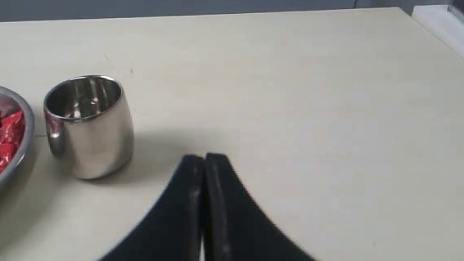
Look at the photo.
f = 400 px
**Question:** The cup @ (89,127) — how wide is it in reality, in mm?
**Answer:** I'd put it at 71 mm.

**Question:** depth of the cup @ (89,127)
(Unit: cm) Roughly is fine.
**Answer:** Close to 33 cm.

